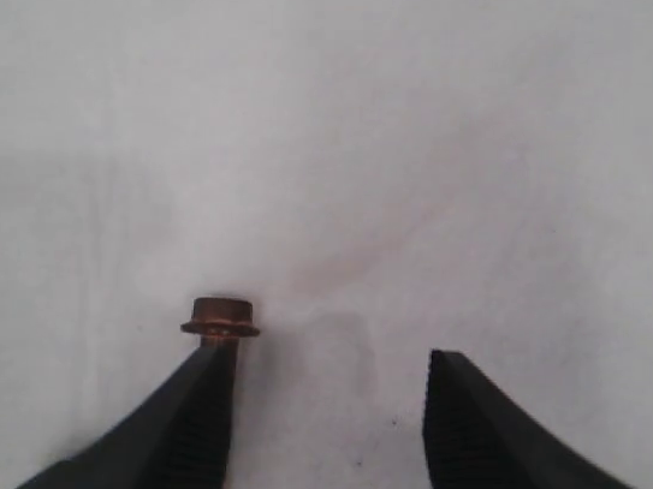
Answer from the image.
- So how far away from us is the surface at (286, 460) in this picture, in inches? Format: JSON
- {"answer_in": 5.9}
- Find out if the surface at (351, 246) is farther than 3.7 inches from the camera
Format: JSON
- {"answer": true}
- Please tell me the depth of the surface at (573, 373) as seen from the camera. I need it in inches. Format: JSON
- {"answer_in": 6.1}
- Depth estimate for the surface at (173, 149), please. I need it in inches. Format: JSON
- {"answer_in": 6.5}
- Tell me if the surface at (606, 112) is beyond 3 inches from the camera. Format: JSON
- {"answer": true}
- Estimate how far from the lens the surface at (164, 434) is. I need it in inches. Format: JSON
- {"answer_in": 3.3}
